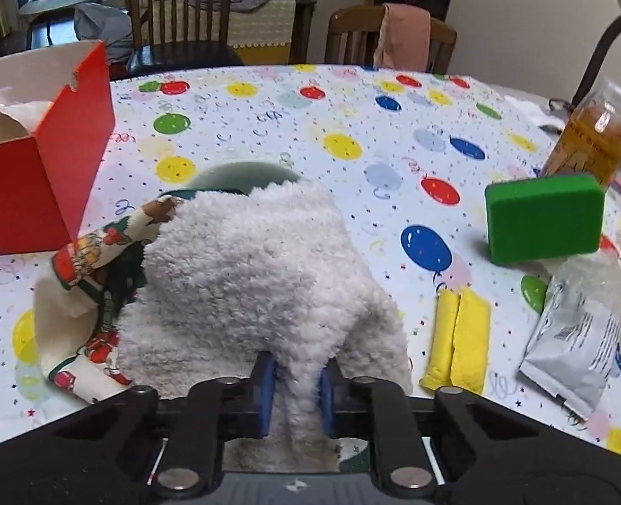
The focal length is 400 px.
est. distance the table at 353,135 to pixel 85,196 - 29.1 centimeters.
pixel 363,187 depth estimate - 37.2 centimeters.
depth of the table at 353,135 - 43.9 centimeters.
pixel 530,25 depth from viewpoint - 78.0 centimeters.
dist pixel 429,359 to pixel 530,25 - 97.1 centimeters.
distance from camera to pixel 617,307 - 25.5 centimeters.
